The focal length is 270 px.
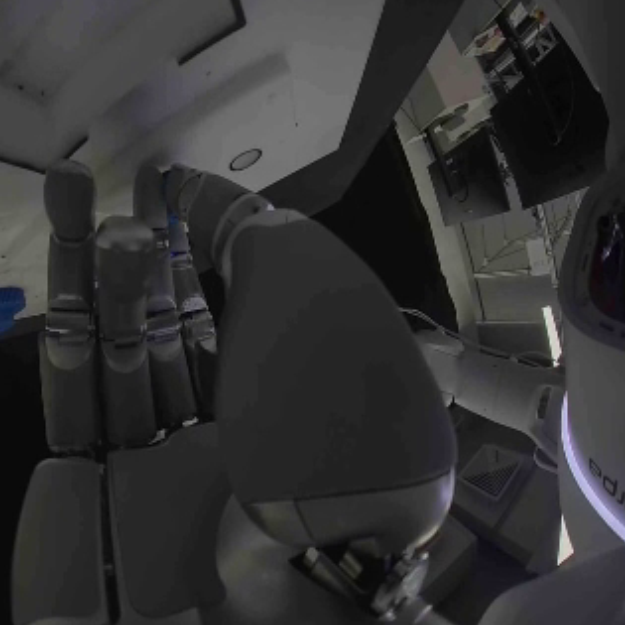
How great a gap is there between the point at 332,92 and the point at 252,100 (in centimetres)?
6.6

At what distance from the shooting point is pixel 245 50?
0.074 metres

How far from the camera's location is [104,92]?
0.132 feet

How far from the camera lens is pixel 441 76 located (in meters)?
1.137

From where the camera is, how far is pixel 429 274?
1293mm

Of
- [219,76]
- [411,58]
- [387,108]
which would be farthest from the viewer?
[387,108]

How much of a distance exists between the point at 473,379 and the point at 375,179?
3.537 ft

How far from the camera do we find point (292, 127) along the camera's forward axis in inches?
5.45

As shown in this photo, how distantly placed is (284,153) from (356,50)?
0.271 feet

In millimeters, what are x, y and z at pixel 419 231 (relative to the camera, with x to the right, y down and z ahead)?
(554, -309, 1300)

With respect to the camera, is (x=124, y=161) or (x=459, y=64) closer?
(x=124, y=161)

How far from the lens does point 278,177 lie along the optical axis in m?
0.238

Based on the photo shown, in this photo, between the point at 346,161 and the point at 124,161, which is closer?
the point at 124,161

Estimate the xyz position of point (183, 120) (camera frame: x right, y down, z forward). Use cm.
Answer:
(-4.8, -6.1, 8.4)

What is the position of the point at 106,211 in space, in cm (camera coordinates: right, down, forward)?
(-10.8, -4.1, 10.7)

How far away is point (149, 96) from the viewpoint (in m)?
0.065

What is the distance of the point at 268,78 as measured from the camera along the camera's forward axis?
0.087 m

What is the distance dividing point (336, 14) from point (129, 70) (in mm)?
81

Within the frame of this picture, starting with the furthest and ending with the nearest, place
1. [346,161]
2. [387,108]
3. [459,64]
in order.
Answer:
[459,64] → [346,161] → [387,108]

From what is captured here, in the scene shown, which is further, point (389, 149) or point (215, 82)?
point (389, 149)

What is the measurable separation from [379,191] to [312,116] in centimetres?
129.9

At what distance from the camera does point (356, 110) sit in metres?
0.181
